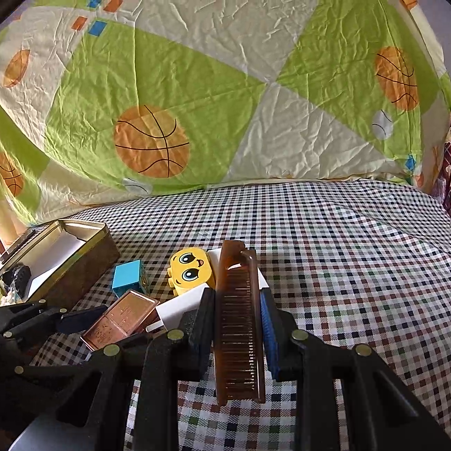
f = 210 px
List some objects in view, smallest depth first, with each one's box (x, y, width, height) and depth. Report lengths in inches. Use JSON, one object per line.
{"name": "teal cube", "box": [112, 260, 36, 38], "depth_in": 7.8}
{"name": "yellow toy block", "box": [167, 248, 48, 47], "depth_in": 7.8}

